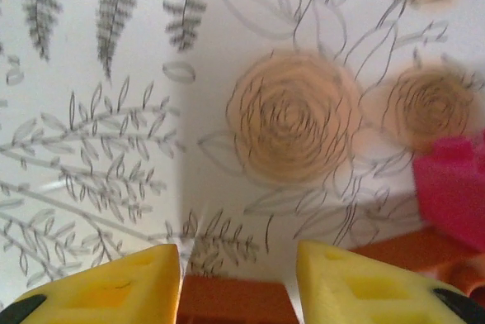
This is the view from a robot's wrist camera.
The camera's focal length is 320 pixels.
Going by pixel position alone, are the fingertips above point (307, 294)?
Yes.
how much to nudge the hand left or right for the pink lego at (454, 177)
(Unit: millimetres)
Looks like 55 millimetres to the right.
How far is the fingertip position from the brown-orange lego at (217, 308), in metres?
0.015 metres, roughly.
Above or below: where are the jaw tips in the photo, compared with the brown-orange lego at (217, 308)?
The jaw tips appear above the brown-orange lego at (217, 308) in the photo.
